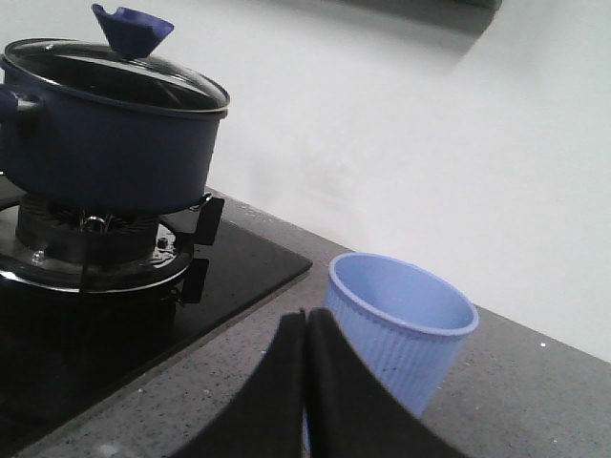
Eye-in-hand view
Question: Which is nearer in depth, the spot at pixel column 242, row 159 or the spot at pixel column 534, row 217? Use a full sentence.
Answer: Of the spot at pixel column 242, row 159 and the spot at pixel column 534, row 217, the one in front from the camera's view is the spot at pixel column 534, row 217.

Question: Find the distance between the spot at pixel column 115, row 266 and the camera. Use a full sentence.
Answer: From the lens, the spot at pixel column 115, row 266 is about 37.4 cm away.

Question: Depth reading at the spot at pixel column 442, row 177? Use a full sentence.
Answer: From the lens, the spot at pixel column 442, row 177 is about 53.6 cm away.

Question: Would the spot at pixel column 388, row 328 be farther from the viewpoint than the spot at pixel column 592, row 405?
Answer: No

Question: Depth estimate for the spot at pixel column 163, row 172, please. Use a full sentence.
Answer: The depth of the spot at pixel column 163, row 172 is 34.4 cm.

